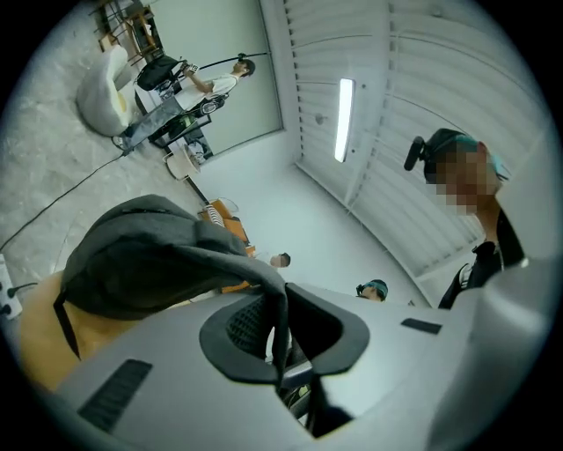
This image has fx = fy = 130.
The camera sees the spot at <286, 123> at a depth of 2.51 metres.
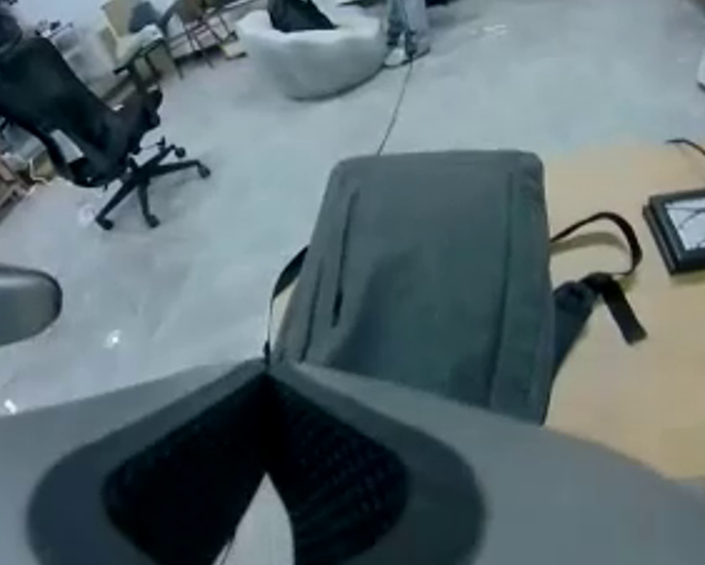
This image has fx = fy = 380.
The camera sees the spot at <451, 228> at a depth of 0.39 metres.
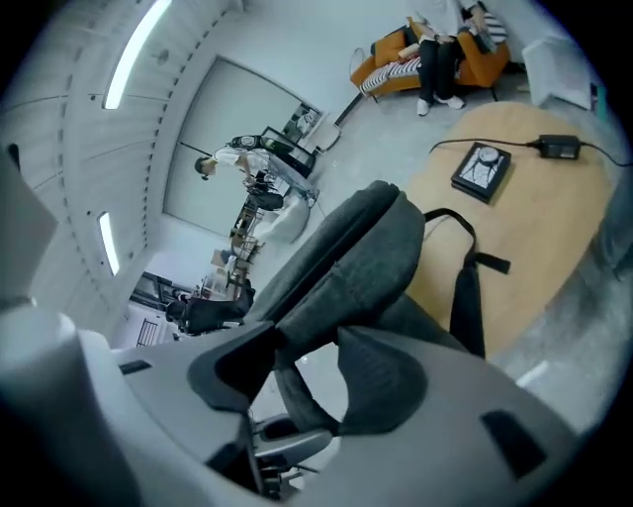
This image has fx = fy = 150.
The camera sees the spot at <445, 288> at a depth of 0.24 metres.
